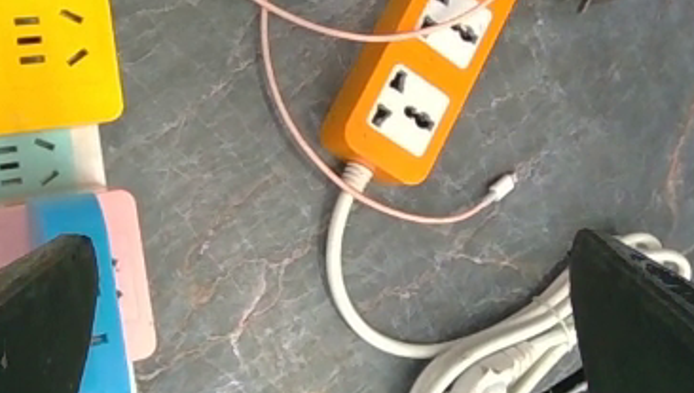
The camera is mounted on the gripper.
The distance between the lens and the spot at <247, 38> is 38.5 centimeters.
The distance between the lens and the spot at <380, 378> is 42.2 centimeters.
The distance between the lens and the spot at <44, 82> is 26.5 centimeters.
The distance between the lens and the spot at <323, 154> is 40.3 centimeters.
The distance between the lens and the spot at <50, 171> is 32.2 centimeters.
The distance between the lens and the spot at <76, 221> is 22.9 centimeters.
